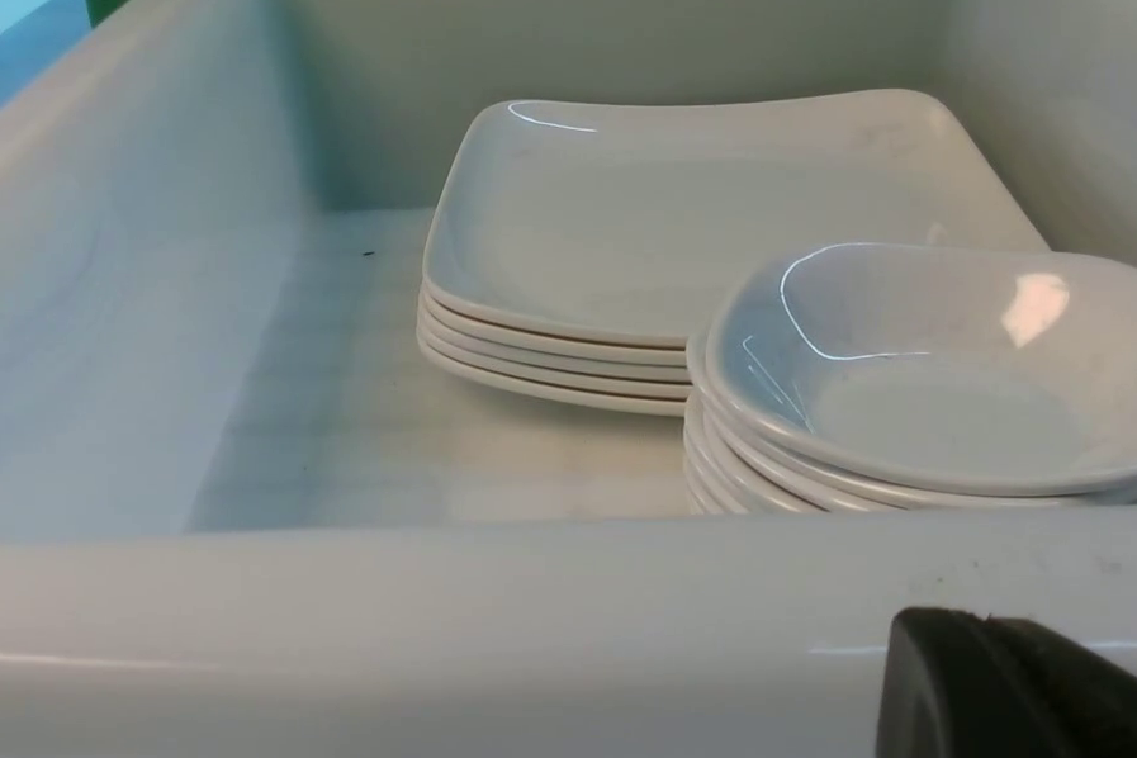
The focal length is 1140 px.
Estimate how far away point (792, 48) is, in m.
0.579
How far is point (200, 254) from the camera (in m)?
0.423
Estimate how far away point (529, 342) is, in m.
0.399
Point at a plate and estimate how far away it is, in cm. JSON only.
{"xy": [619, 207], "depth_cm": 50.3}
